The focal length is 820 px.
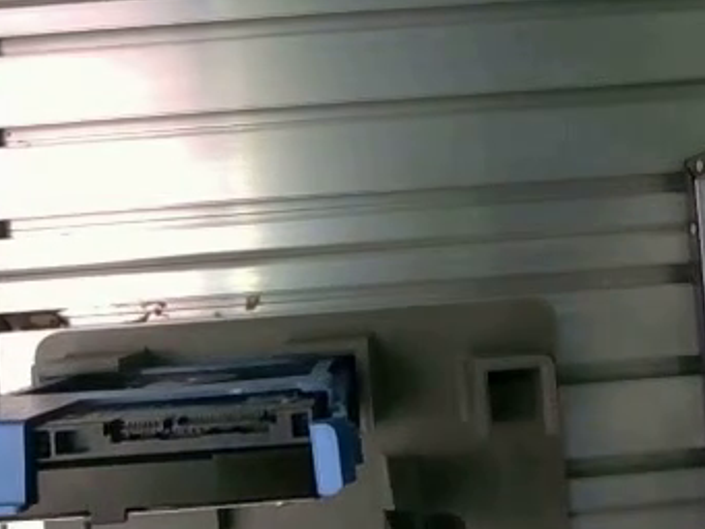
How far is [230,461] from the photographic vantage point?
0.195 meters

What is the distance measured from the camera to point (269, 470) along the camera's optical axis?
195 mm

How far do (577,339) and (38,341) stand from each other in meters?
0.229

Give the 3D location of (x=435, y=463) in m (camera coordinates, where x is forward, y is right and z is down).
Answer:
(0.344, 0.035, 0.083)

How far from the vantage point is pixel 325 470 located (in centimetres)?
18.6

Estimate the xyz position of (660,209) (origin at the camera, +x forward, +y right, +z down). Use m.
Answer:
(0.349, 0.134, -0.024)

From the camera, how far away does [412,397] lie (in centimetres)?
34.5

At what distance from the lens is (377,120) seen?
1.154 ft

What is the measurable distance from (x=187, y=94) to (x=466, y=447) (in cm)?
19.2

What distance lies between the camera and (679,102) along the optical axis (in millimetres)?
349

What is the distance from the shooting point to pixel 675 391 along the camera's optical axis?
34.8cm

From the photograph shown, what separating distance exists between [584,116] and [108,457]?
247 millimetres

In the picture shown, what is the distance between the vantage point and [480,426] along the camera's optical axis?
0.310 m

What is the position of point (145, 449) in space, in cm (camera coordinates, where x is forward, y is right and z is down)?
(19.6, -4.9, 4.4)

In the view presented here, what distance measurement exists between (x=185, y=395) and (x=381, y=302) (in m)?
0.141

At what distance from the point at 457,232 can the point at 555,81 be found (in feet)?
0.257

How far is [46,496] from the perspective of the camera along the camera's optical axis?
0.645ft

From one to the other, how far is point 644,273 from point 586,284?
26 mm
